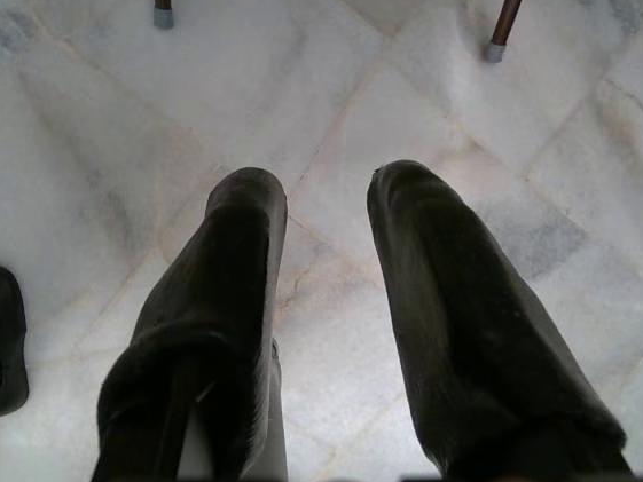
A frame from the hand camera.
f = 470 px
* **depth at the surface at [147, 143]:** 61.1 cm
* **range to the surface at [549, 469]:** 6.2 cm
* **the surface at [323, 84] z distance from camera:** 63.1 cm
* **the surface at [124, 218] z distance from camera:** 61.1 cm
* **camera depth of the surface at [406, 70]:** 64.1 cm
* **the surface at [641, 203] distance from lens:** 68.8 cm
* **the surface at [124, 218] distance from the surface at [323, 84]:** 32.9 cm
